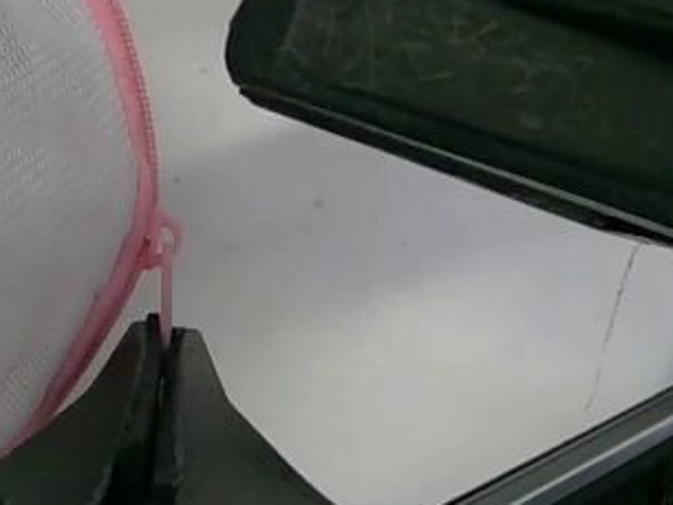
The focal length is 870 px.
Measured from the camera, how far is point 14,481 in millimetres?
77

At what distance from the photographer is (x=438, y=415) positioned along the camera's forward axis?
1.223 feet

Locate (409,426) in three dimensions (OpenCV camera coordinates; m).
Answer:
(0.029, 0.072, 0.364)

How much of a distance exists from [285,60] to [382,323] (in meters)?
0.24

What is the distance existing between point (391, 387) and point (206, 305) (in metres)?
0.09

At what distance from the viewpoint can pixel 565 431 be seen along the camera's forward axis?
0.42 meters

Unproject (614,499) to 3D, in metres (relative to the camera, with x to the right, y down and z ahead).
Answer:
(0.126, 0.113, 0.419)

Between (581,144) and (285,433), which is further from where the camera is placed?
(285,433)

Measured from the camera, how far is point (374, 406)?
1.160ft

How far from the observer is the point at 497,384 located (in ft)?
1.29

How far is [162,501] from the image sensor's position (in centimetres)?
7.6

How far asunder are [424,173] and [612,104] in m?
0.25

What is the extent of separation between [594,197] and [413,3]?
0.04 metres

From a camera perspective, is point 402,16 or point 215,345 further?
point 215,345

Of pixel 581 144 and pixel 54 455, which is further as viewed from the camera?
pixel 581 144

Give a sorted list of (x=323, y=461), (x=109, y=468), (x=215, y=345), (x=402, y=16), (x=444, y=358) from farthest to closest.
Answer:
(x=444, y=358) → (x=323, y=461) → (x=215, y=345) → (x=402, y=16) → (x=109, y=468)

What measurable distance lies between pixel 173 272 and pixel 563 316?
0.20 meters

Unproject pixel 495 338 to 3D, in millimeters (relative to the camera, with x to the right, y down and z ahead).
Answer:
(68, 37, 391)

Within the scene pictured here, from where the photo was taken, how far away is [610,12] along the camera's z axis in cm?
11.9

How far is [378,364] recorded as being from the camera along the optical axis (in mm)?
355

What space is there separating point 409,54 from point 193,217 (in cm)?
19.5

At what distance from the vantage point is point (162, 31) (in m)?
0.30

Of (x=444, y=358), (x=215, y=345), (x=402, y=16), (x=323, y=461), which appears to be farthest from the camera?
(x=444, y=358)
